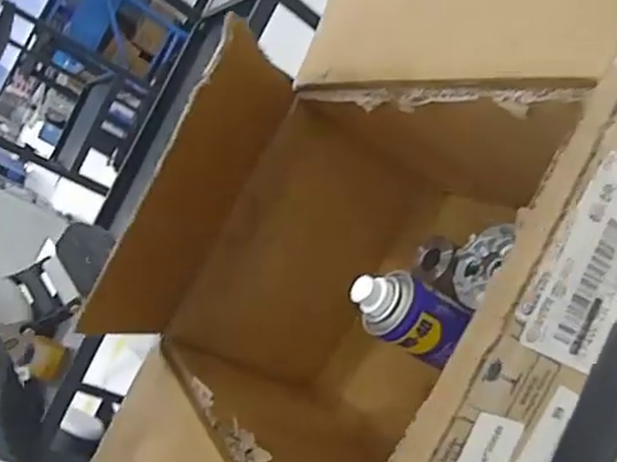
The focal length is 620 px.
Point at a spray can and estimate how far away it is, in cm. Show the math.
Location: (399, 310)
Opposite edges: (389, 342), (421, 283)
Apparent span = sqrt((421 - 389)**2 + (342 - 283)**2) = 67 px
True span ~ 4.0 cm
Distance = focal length * true span / apparent span = 620 * 4.0 / 67 = 37.0 cm
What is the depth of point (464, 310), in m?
0.398
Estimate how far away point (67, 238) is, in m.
0.429
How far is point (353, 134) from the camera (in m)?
0.511
